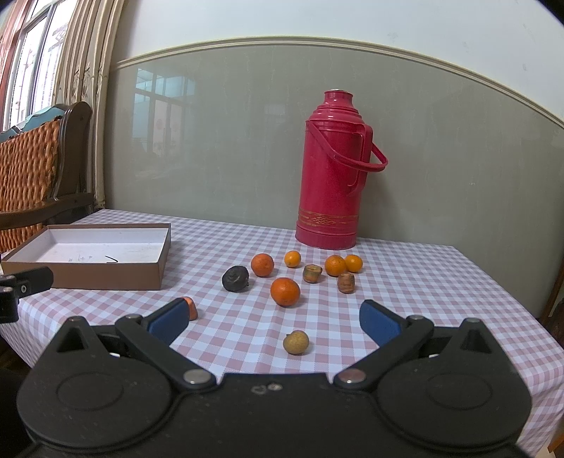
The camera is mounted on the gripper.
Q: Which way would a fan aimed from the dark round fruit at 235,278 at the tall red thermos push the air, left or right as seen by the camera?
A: right
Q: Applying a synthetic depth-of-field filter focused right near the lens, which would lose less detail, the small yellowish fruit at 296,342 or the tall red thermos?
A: the small yellowish fruit
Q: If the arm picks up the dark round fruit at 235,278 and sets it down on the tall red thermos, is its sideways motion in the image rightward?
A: yes
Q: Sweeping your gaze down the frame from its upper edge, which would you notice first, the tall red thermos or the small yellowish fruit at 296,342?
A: the tall red thermos
